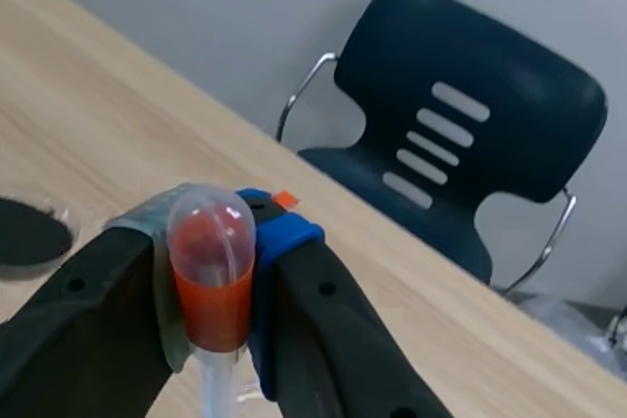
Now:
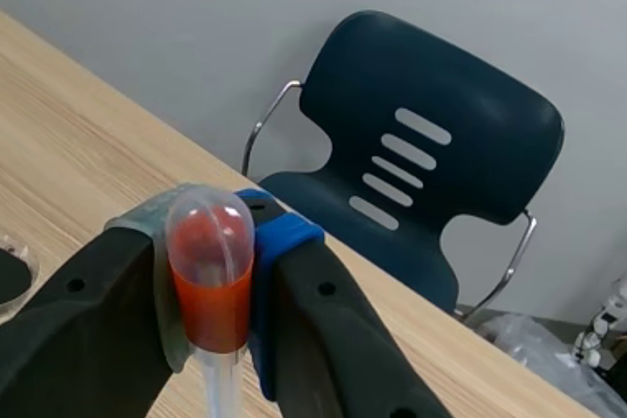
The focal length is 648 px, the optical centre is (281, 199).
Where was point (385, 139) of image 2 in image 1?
[421, 114]
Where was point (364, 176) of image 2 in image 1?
[398, 152]
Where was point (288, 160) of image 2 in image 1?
[322, 135]
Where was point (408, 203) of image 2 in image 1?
[443, 180]
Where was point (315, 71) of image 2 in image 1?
[350, 44]
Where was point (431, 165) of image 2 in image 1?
[468, 142]
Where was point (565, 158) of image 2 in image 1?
[607, 137]
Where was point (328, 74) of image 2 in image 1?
[364, 48]
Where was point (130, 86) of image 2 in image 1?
[164, 58]
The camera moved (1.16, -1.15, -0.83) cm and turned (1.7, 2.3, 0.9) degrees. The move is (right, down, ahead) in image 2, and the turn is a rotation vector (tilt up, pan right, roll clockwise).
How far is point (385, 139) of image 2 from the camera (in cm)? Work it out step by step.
In image 1: (421, 114)
Lens distortion: small
With the camera's turn undone = (421, 114) rotated by (-1.7, -2.3, -0.9) degrees = (392, 132)
Shift in x = 392 - 385 = 7 px, too small to triangulate
Estimated depth ≈ 116.6 cm
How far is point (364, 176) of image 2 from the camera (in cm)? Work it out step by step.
In image 1: (398, 152)
Lens distortion: small
With the camera's turn undone = (398, 152) rotated by (-1.7, -2.3, -0.9) degrees = (371, 170)
Shift in x = 371 - 364 = 7 px, too small to triangulate
Estimated depth ≈ 123.1 cm
